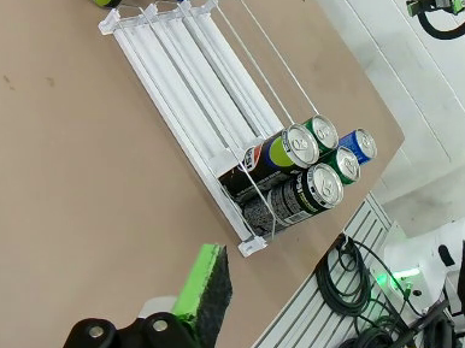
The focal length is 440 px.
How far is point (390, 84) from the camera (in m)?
2.116
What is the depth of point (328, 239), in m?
0.701
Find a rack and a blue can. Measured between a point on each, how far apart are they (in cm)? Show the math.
Rack: at (206, 96), depth: about 64.7 cm
Blue can: at (359, 140), depth: about 63.6 cm
Offset in the image plane: about 23.6 cm
Depth offset = 64.7 - 63.6 = 1.1 cm
Distance = sqrt(offset in the image plane^2 + depth offset^2) = sqrt(23.6^2 + 1.1^2) = 23.6 cm
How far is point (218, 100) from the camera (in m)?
0.661
